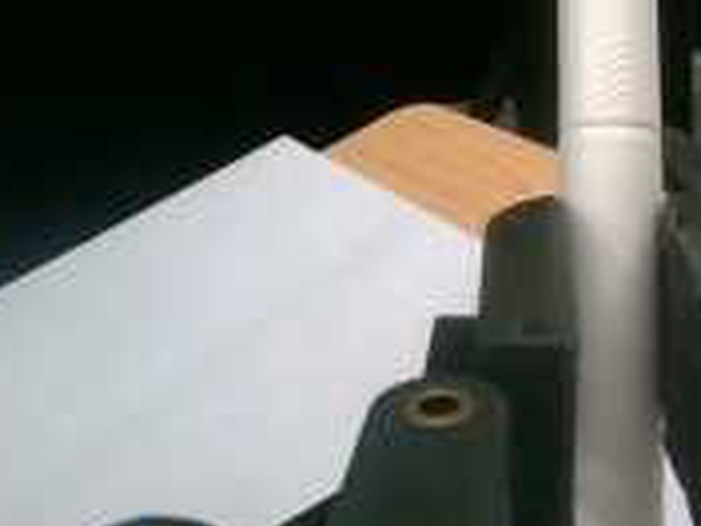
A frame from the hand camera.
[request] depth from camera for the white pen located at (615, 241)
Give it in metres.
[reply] 0.094 m
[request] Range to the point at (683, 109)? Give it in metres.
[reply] 1.287 m
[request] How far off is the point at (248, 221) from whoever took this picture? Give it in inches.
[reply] 18.4 in
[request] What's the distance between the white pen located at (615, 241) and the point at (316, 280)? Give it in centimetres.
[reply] 32.0 cm
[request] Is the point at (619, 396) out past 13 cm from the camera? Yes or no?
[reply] no
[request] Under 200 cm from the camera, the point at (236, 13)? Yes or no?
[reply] yes
